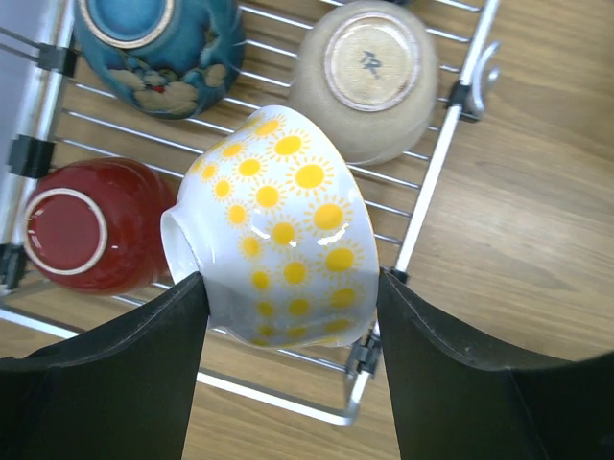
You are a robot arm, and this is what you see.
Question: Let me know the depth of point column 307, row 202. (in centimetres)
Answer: Approx. 12.7 cm

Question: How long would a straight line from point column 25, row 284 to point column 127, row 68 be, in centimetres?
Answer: Approx. 26.1 cm

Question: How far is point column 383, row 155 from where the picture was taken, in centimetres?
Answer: Approx. 28.0 cm

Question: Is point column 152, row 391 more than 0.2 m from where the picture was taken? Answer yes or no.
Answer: No

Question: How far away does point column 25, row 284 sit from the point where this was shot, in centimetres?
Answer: Approx. 37.3 cm

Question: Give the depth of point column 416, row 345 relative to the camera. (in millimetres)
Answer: Approx. 92 mm

